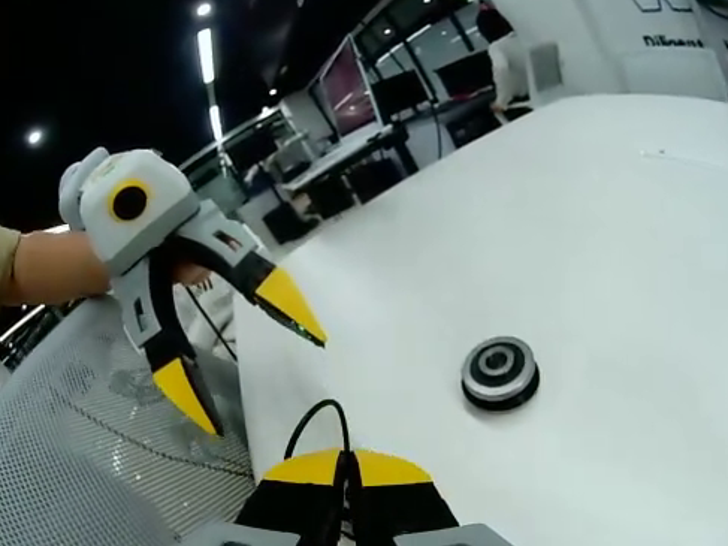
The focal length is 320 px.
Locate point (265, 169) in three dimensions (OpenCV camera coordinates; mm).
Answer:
(-1062, -1139, 3221)

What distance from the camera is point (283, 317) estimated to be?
6.45 inches

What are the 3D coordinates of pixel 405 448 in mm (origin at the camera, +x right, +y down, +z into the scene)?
(24, 97, 157)

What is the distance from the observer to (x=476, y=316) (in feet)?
0.72

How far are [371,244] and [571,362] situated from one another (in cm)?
31.5

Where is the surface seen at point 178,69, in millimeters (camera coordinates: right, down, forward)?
(-1830, -2113, 2321)

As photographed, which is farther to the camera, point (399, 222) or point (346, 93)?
point (346, 93)

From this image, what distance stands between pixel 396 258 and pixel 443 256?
6.4 cm

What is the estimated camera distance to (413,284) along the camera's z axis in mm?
295

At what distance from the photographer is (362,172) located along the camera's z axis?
237.6 cm

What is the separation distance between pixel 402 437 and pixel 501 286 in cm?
13.9

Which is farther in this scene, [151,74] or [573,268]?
[151,74]

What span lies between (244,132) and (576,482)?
4872 mm

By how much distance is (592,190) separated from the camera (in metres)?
0.28

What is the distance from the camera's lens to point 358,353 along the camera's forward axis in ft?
0.82

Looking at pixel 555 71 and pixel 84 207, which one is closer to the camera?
pixel 84 207

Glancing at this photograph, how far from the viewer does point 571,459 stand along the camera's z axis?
0.342 ft

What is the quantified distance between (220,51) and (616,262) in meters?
3.65

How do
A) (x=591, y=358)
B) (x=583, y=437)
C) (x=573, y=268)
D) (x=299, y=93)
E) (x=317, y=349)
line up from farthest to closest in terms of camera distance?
(x=299, y=93), (x=317, y=349), (x=573, y=268), (x=591, y=358), (x=583, y=437)

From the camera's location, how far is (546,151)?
434mm

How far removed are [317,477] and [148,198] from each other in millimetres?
172

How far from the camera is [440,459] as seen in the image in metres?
0.14

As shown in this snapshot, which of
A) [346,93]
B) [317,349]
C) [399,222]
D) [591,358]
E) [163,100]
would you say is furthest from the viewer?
[163,100]
